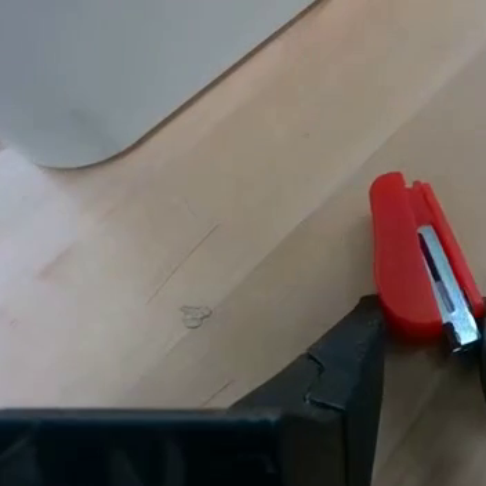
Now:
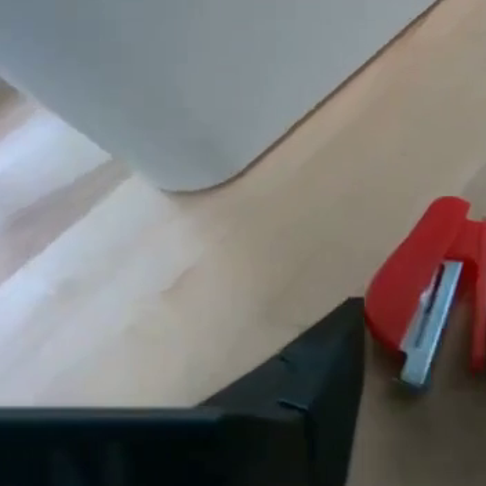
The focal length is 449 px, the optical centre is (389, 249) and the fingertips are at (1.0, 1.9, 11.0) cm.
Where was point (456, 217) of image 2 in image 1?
[401, 189]
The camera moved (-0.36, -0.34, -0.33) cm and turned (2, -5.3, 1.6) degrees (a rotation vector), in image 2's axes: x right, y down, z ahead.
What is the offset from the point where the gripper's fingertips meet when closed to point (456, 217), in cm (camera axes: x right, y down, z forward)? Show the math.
Same point in image 1: (401, 189)
Lens distortion: small
With the camera's turn undone = (401, 189) rotated by (-2, 5.3, -1.6) degrees = (441, 204)
Shift in x = 441 - 456 = -15 px
Pixels from centre = 441 - 389 = 52 px
Depth = (focal length × move right - pixels from centre × move ahead) / shift = (449 × (-0.36) - 52 × (-0.33)) / (-15) = (-161.64 - (-17.16)) / (-15) = -144.48 / (-15) = 9.6 cm
Right of the camera = (x - centre x) × depth / focal length = (456 - 389) × 9.6 / 449 = 1.4 cm
Down from the camera = (y - centre y) × depth / focal length = (217 - 249) × 9.6 / 449 = -0.7 cm
From the fingertips = (right, down, depth) - fingertips = (1.4, -0.7, 9.6) - (1.0, 1.9, 11.0) = (0.4, -2.6, -1.4) cm
Between the fingers? no
